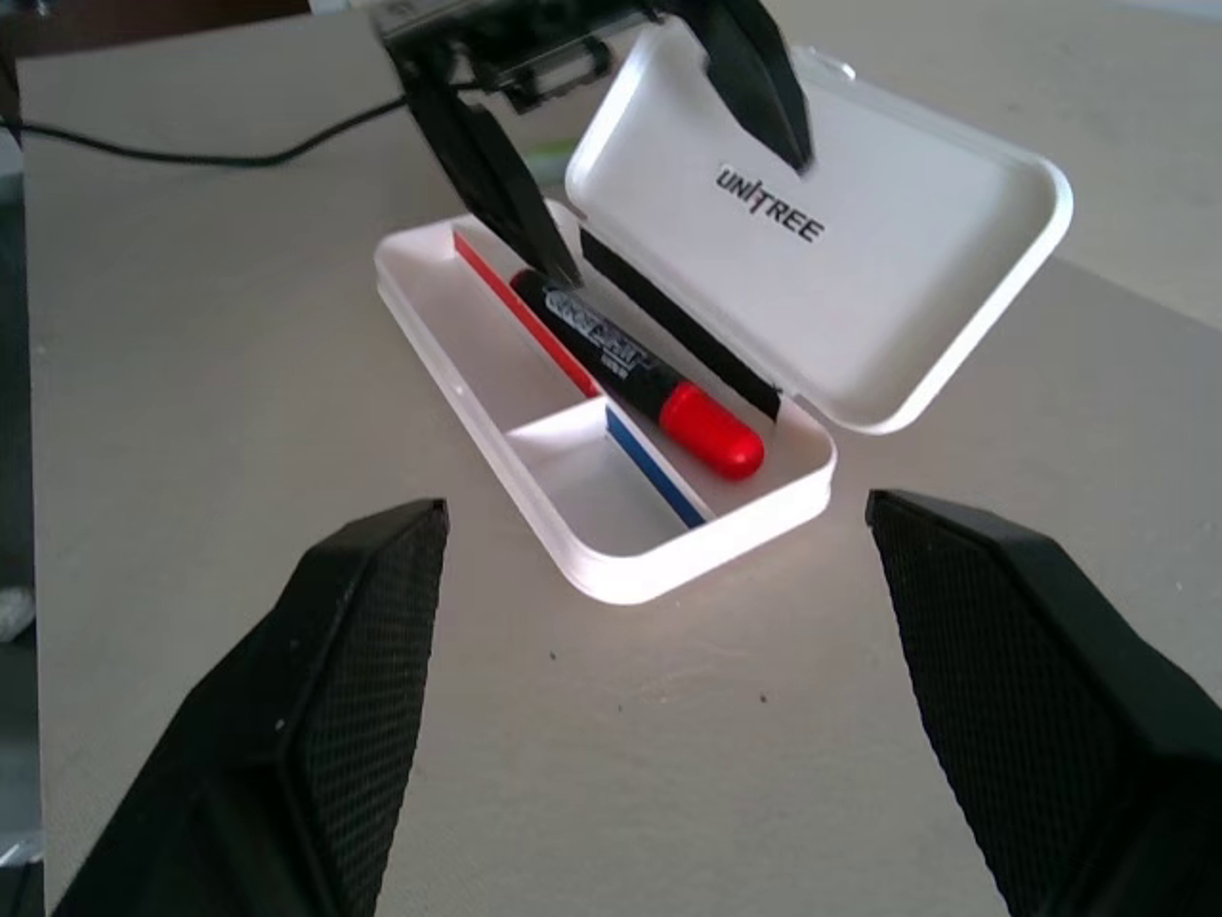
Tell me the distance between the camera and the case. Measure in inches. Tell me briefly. Somewhere near 9.4 in.
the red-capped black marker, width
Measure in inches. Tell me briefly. It's about 0.7 in across.
